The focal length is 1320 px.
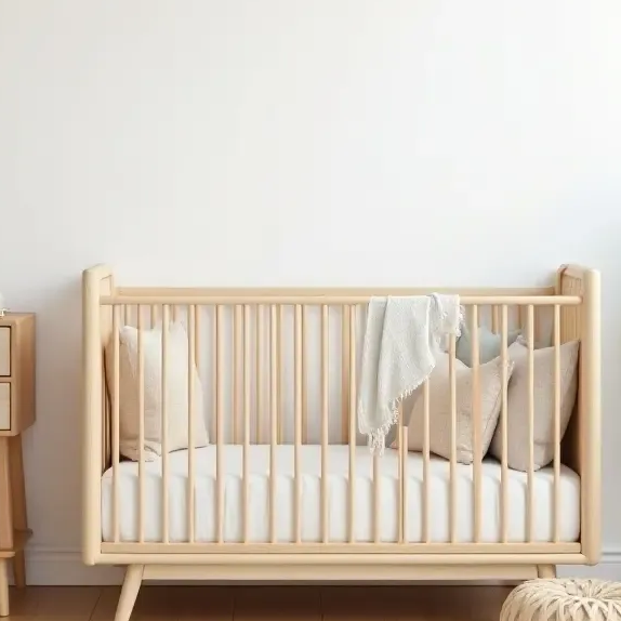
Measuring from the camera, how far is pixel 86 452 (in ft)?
10.0

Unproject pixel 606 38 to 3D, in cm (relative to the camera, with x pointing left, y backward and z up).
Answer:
(-80, -353, 73)

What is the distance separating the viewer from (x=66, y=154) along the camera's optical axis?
350cm

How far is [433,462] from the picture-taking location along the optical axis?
3.17 meters

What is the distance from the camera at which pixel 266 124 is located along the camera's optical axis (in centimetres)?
351

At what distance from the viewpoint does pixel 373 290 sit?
3459 mm

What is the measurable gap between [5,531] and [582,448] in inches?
55.4

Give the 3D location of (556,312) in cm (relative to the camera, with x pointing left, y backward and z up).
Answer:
(-57, -303, 0)

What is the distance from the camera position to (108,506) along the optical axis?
10.1ft

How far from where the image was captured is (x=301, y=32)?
350cm

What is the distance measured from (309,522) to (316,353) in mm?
600

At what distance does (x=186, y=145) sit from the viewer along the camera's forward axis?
138 inches

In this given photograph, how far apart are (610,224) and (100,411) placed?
146cm

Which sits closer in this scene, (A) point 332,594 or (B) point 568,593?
(B) point 568,593

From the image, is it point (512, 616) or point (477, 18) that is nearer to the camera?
point (512, 616)

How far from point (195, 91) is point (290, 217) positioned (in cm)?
42

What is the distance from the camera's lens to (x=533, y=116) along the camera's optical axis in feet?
11.6

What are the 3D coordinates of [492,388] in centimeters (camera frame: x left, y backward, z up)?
(-44, -315, -19)

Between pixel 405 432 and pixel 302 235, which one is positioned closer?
pixel 405 432

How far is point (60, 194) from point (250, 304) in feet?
2.37

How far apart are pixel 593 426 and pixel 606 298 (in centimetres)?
57
